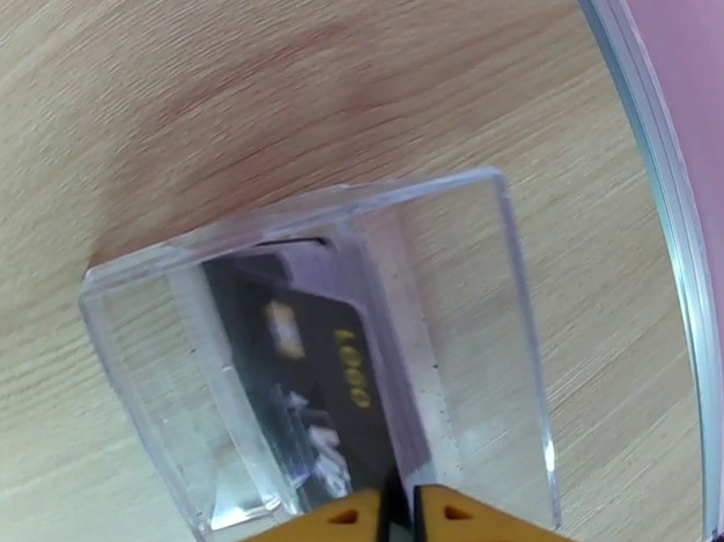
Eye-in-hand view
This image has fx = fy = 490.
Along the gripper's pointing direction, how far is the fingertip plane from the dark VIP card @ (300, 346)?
2.9 cm.

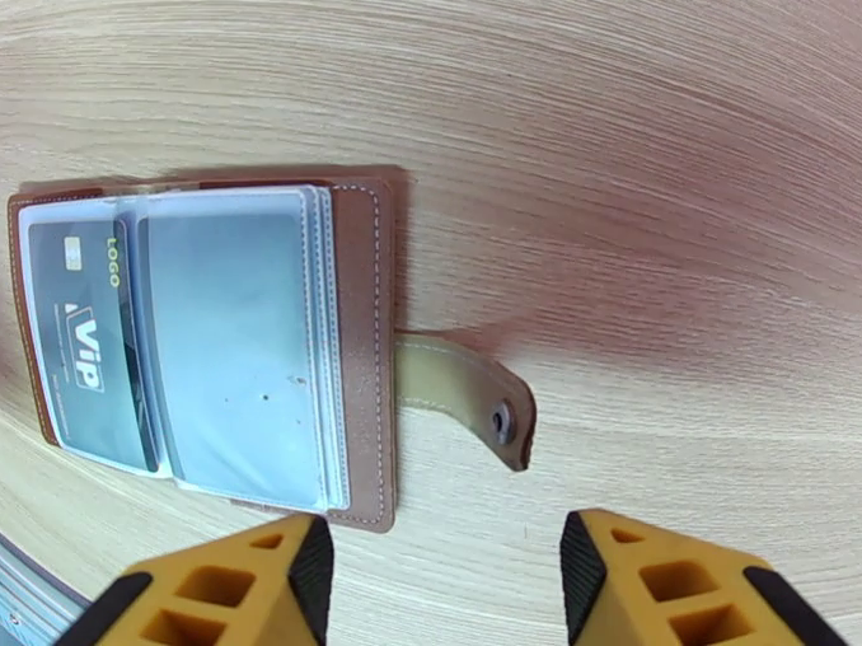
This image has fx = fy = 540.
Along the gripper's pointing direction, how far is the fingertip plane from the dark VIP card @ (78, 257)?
7.3 cm.

